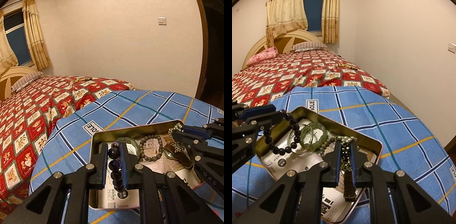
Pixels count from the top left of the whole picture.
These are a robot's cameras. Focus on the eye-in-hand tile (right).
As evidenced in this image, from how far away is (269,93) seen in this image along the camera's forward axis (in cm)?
37.2

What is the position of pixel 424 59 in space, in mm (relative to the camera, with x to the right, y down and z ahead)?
(864, -583, 782)

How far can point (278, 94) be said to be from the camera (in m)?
0.37

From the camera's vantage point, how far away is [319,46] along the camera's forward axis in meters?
1.56

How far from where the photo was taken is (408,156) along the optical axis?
0.18 metres

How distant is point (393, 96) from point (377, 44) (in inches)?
35.70

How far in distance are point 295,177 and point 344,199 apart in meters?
0.12

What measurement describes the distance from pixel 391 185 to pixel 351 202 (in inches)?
4.31

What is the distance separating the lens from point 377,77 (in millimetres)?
1666

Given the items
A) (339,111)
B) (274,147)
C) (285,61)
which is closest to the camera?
(274,147)

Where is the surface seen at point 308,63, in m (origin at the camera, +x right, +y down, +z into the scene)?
(-0.282, -0.392, 0.759)

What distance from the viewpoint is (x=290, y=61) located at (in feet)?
2.98

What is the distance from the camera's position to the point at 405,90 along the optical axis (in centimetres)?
117.7

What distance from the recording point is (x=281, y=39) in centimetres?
143.9

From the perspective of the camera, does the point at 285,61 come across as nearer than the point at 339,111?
No

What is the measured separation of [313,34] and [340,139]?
2.34m

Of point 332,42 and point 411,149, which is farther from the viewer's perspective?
point 332,42
